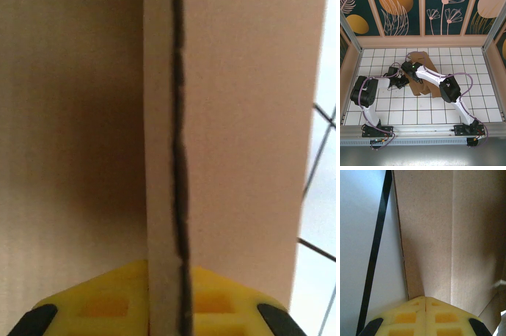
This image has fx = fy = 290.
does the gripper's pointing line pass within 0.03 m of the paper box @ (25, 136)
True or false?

False.

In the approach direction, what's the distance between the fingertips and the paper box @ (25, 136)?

0.050 m.

